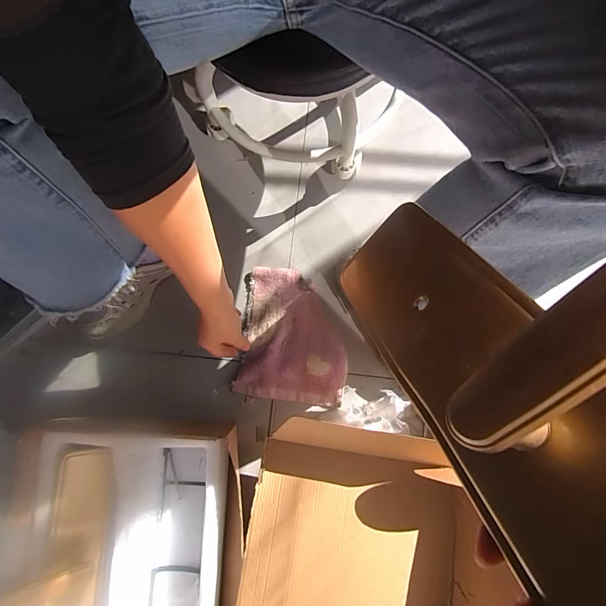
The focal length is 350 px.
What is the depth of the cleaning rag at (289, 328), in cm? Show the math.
Edge pixels: (289, 268), (289, 402)
True size ≈ 21.4 cm
Apparent size = 402 - 268 = 134 px
Distance = focal length × true size / apparent size = 350 × 21.4 / 134 = 55.9 cm
